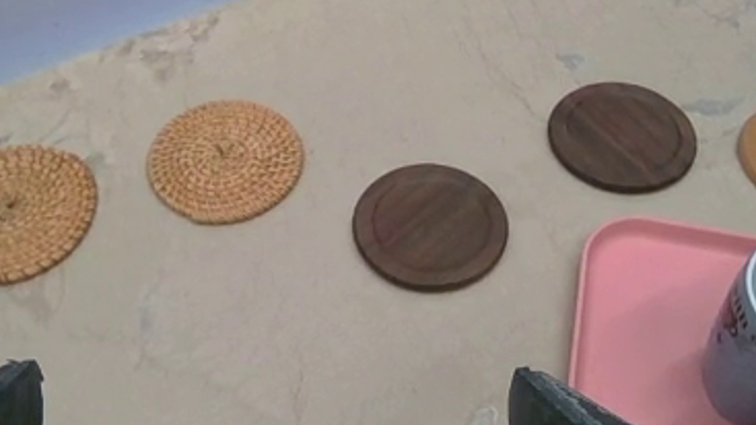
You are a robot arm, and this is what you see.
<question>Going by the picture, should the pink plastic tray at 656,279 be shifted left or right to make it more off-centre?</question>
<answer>right</answer>
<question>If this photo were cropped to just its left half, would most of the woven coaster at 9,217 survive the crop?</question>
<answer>yes</answer>
